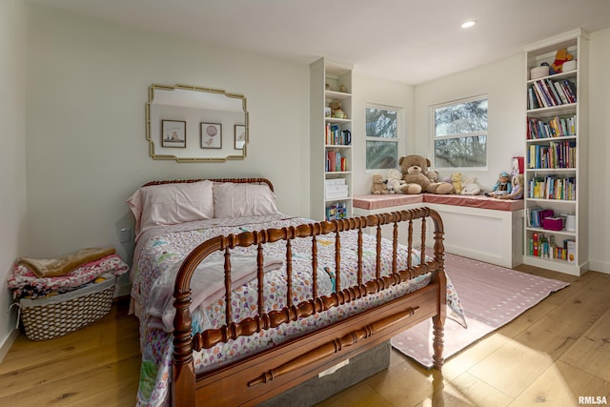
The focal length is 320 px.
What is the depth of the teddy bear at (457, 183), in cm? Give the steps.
Endpoints: (455, 172), (458, 194)
Physical size ≈ 30.0 cm
Size in pixels = √((458 - 455)² + (194 - 172)²) = 22 px
Distance from the camera = focal length × physical size / size in pixels = 320 × 30.0 / 22 = 436.4 cm
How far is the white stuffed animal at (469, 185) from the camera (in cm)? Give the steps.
Endpoints: (461, 189), (481, 189)
Physical size ≈ 27.1 cm
Size in pixels = 481 - 461 = 20 px
Distance from the camera = focal length × physical size / size in pixels = 320 × 27.1 / 20 = 433.6 cm
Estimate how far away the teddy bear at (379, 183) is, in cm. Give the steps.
Endpoints: (379, 173), (379, 194)
Physical size ≈ 30.9 cm
Size in pixels = 194 - 173 = 21 px
Distance from the camera = focal length × physical size / size in pixels = 320 × 30.9 / 21 = 470.9 cm
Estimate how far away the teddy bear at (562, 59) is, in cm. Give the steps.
Endpoints: (570, 52), (552, 72)
Physical size ≈ 28.3 cm
Size in pixels = √((570 - 552)² + (72 - 52)²) = 27 px
Distance from the camera = focal length × physical size / size in pixels = 320 × 28.3 / 27 = 335.4 cm
